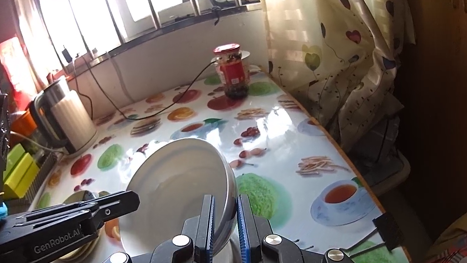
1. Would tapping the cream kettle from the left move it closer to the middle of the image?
yes
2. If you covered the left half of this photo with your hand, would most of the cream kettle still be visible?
no
